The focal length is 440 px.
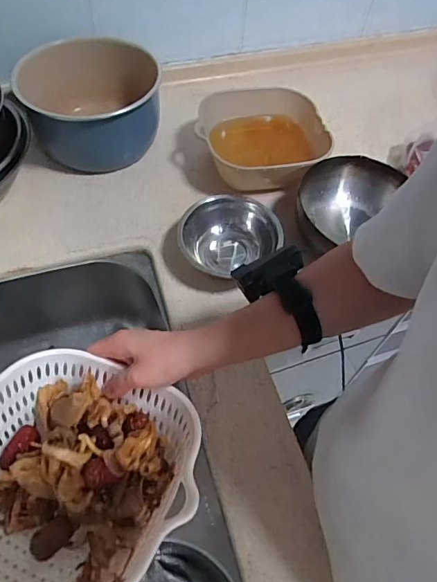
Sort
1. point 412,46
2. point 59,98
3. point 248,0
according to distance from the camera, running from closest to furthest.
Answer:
point 59,98 < point 248,0 < point 412,46

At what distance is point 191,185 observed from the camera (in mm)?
745

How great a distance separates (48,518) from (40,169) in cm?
53.6

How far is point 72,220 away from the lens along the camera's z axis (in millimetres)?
675

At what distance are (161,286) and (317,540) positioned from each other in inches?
13.98

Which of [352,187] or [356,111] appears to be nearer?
[352,187]

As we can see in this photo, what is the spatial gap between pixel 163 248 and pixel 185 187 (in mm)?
127

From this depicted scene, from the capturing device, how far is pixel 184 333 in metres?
0.43

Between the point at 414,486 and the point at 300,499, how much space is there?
289 millimetres

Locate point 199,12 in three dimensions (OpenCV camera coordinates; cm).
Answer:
(-3.9, -58.2, 85.8)

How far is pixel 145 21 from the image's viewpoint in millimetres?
827

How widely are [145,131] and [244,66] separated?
38.2 centimetres

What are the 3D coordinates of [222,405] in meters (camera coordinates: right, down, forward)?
(0.005, 0.135, 0.553)

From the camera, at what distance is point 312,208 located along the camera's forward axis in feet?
2.40

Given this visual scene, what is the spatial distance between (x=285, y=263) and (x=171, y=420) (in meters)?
0.19

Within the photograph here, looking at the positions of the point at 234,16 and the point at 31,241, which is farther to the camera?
the point at 234,16

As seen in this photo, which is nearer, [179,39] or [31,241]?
[31,241]

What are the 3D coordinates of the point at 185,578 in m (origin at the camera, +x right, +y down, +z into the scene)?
(-0.039, 0.341, 0.578)

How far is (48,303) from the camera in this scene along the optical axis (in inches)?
28.43

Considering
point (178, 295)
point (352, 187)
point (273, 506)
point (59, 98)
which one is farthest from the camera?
point (59, 98)

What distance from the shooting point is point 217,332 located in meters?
0.43

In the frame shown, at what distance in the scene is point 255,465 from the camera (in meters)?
0.52

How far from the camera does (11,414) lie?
43.3 centimetres
